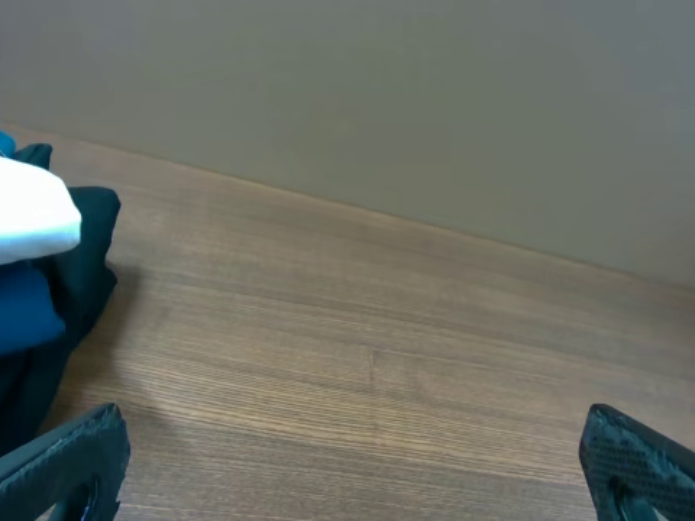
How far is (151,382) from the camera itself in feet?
0.990

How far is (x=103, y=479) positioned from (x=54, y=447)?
0.017m

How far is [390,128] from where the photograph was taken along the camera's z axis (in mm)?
571

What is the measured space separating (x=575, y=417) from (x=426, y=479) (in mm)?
163

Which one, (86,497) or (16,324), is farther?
(16,324)

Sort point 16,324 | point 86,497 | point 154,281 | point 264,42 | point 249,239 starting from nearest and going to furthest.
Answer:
point 86,497, point 16,324, point 154,281, point 249,239, point 264,42

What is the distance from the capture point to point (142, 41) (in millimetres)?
527

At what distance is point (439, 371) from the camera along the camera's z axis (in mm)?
384

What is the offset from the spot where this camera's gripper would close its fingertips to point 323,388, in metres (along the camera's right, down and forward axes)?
(-0.018, 0.057, 0.241)

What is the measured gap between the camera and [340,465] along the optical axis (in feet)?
0.939

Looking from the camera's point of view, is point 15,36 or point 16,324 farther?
point 15,36

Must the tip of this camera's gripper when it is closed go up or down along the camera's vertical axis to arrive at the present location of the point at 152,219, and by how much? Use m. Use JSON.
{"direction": "up", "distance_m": 0.075}

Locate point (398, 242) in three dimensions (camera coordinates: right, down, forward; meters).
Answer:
(0.062, -0.022, 0.566)

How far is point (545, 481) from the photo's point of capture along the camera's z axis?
0.315m

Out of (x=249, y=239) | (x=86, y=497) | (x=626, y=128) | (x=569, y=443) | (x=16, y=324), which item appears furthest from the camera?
(x=626, y=128)

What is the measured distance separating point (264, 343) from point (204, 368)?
5.1 cm

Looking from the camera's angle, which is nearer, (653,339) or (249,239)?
(249,239)

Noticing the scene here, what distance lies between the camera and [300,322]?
393 millimetres

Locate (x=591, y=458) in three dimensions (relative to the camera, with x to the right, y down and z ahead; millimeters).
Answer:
(48, 39, 91)

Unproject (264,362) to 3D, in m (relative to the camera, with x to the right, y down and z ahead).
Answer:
(-0.060, 0.074, 0.342)

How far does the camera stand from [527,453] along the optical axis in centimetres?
33.2

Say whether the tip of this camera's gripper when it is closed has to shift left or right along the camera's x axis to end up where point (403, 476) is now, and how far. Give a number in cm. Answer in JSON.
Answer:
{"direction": "right", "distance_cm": 3.3}

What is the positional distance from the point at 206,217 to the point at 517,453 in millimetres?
366

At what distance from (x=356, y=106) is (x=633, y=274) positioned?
1.555 feet

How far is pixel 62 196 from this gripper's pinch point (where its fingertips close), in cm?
18.7

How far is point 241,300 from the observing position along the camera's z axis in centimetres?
39.7

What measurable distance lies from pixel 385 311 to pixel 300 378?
126mm
